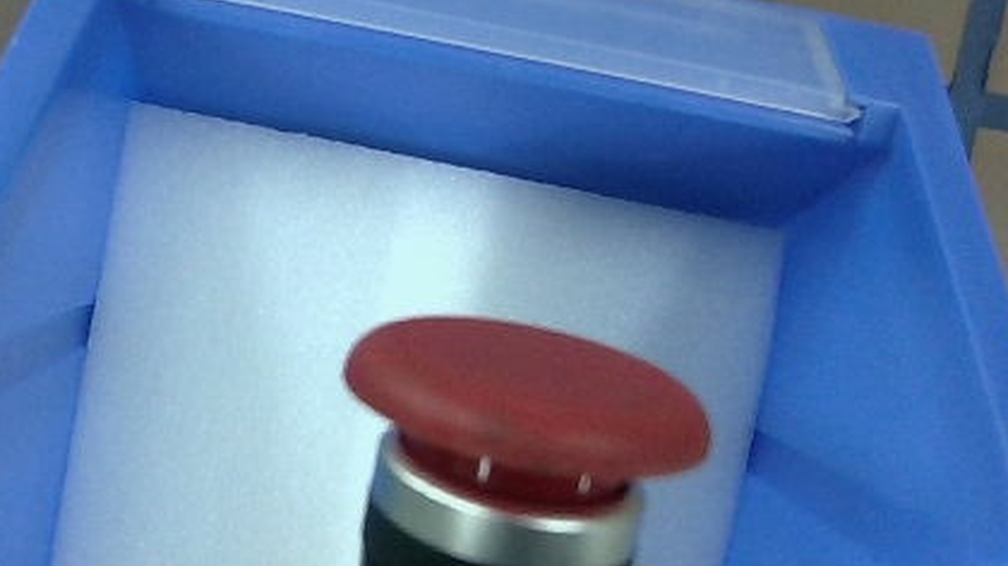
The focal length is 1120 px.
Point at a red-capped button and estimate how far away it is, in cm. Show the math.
Location: (529, 399)
Edge pixels: (343, 373), (702, 462)
Span in the image = √((702 - 343)² + (462 - 373)²) = 370 px
Physical span ≈ 4.3 cm
Depth = focal length · physical span / span in the image = 1120 · 4.3 / 370 = 13.0 cm
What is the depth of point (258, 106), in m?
0.277
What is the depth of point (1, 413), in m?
0.224
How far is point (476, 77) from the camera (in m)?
0.248
